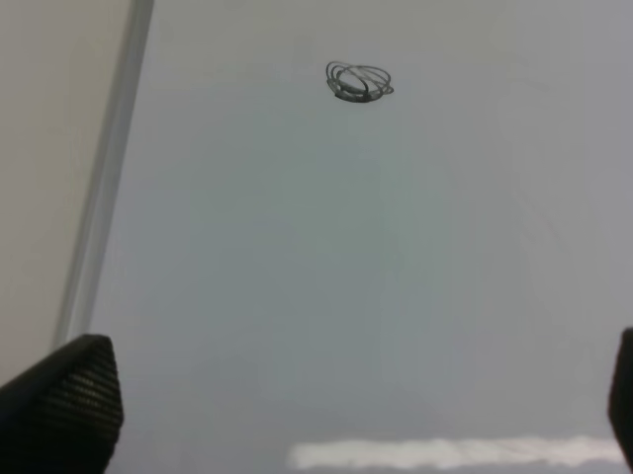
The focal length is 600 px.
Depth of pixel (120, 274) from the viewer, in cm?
48.2 centimetres
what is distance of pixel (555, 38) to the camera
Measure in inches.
23.2 inches
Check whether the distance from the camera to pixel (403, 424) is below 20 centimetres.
no
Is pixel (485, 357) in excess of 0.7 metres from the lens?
no
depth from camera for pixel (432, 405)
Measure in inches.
16.5 inches
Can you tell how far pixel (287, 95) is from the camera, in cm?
56.9 centimetres
